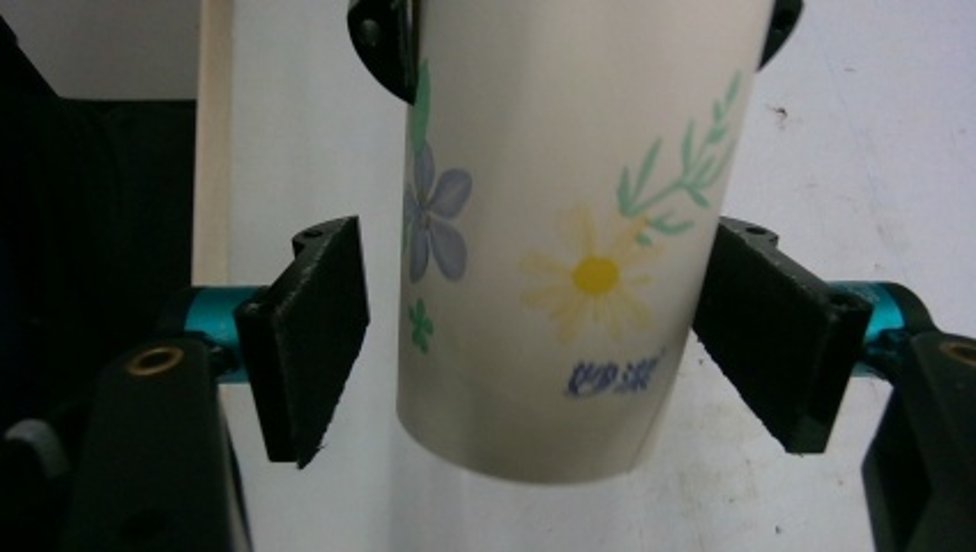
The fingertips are 8.4 cm off the table.
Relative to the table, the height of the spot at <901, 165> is 0.0 cm.
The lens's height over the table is 19.1 cm.
